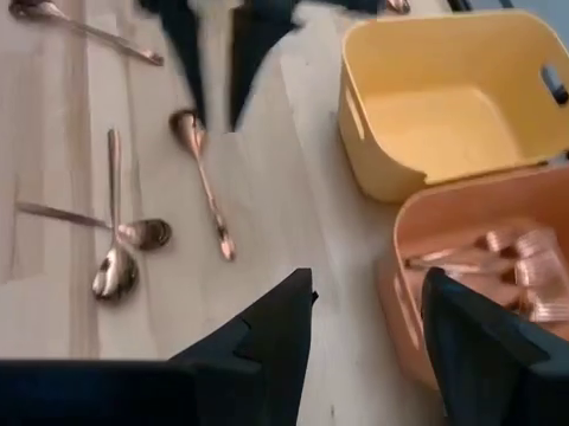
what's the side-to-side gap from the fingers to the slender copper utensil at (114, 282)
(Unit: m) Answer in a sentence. I need to move sideways to line up with the slender copper utensil at (114, 282), and the move is 0.225 m to the left.
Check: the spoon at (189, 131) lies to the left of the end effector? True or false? True
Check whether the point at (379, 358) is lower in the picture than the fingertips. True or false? True.
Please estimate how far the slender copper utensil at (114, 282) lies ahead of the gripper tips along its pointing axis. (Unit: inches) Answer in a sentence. In the gripper's forward direction, the gap from the tips to the slender copper utensil at (114, 282) measures 9.1 in.
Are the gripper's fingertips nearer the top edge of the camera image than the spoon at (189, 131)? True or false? False.
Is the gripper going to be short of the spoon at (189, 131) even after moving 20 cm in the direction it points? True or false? True
